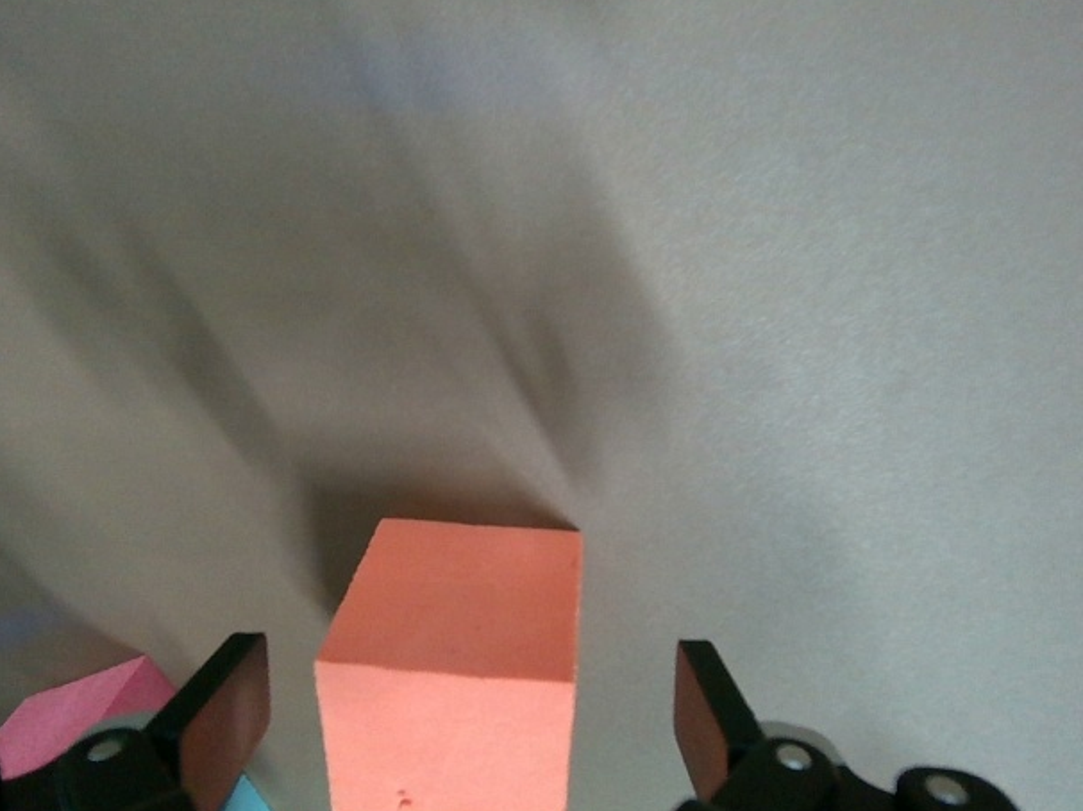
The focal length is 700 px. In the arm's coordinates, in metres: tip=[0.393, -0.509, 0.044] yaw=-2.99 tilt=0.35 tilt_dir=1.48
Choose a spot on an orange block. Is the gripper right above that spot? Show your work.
Orange block: pixel (445, 660)
Going straight down, the gripper lands at: (473, 674)
Offset right in the picture ≈ -0.005 m
Offset up in the picture ≈ 0.007 m
Picture right, in the arm's axes = (cos(yaw), sin(yaw)) = (cos(-2.99), sin(-2.99)) = (-0.989, -0.151)
Picture up, in the arm's axes = (-sin(yaw), cos(yaw)) = (0.151, -0.989)
Move = offset right × picture right + offset up × picture up = -0.005 × (-0.989, -0.151) + 0.007 × (0.151, -0.989) = (0.006, -0.006) m
Goal = tip + move = (0.393, -0.509) + (0.006, -0.006) = (0.399, -0.515) m
Length of the move = √(0.006² + (-0.006)²) = 0.008 m
Lined up (within 0.02 m)? 0.008 < 0.02, so yes
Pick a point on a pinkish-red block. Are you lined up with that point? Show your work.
Pinkish-red block: pixel (52, 719)
Going straight down, the gripper lands at: (473, 674)
Offset right in the picture ≈ -0.154 m
Offset up in the picture ≈ -0.066 m
Picture right, in the arm's axes = (cos(yaw), sin(yaw)) = (cos(-2.99), sin(-2.99)) = (-0.989, -0.151)
Picture up, in the arm's axes = (-sin(yaw), cos(yaw)) = (0.151, -0.989)
Move = offset right × picture right + offset up × picture up = -0.154 × (-0.989, -0.151) + (-0.066) × (0.151, -0.989) = (0.142, 0.089) m
Goal = tip + move = (0.393, -0.509) + (0.142, 0.089) = (0.535, -0.420) m
Length of the move = √(0.142² + 0.089²) = 0.168 m
Lined up (within 0.02 m)? 0.168 ≥ 0.02, so no
